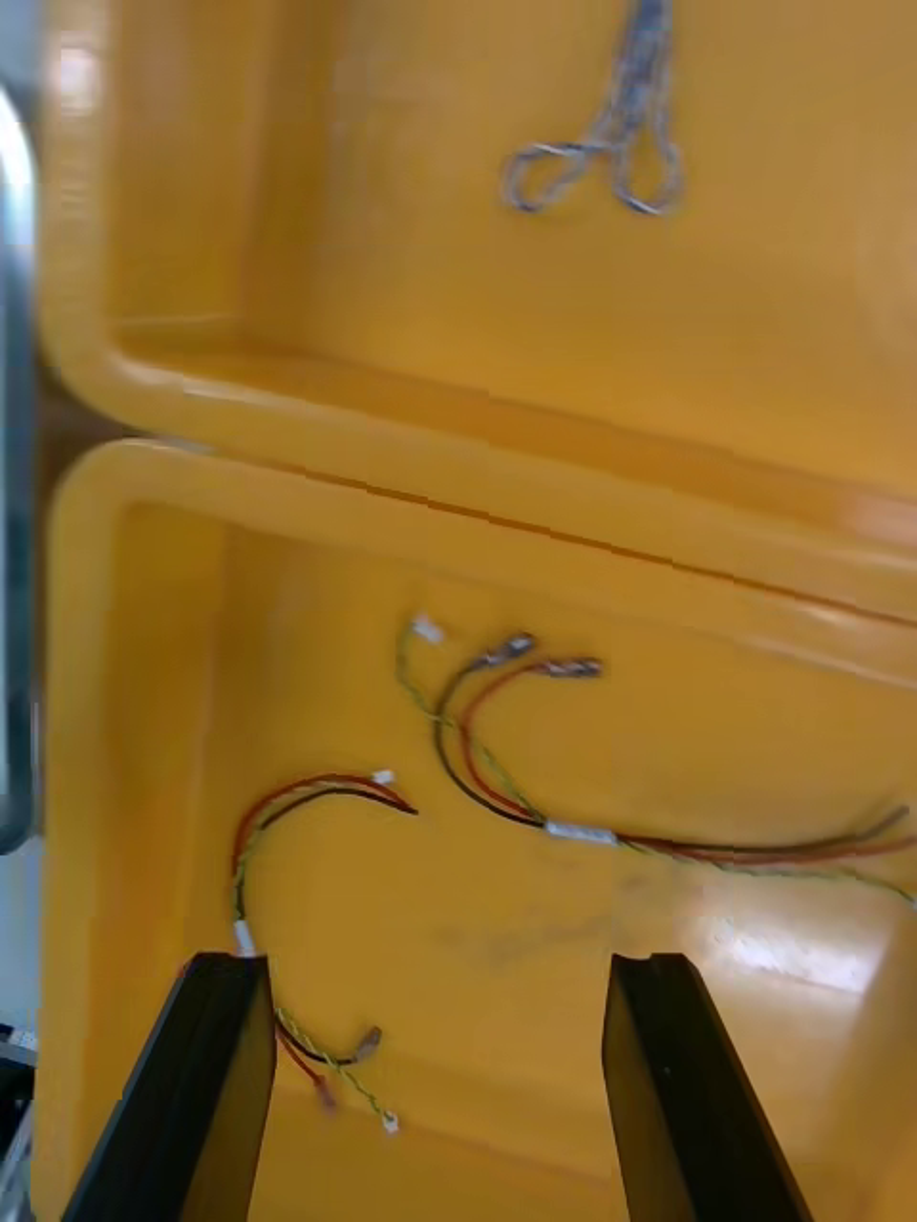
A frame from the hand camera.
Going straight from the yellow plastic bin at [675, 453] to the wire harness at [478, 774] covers 12.3 centimetres.
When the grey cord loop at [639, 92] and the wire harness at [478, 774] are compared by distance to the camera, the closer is the grey cord loop.
